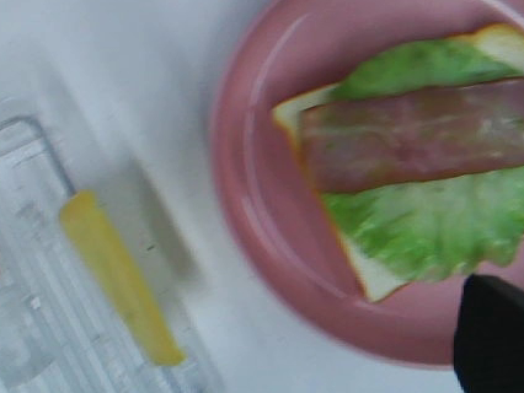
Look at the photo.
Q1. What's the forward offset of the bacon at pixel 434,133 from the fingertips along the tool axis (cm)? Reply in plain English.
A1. 16.8 cm or so.

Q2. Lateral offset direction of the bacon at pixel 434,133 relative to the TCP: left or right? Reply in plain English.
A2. Pretty sure it's right.

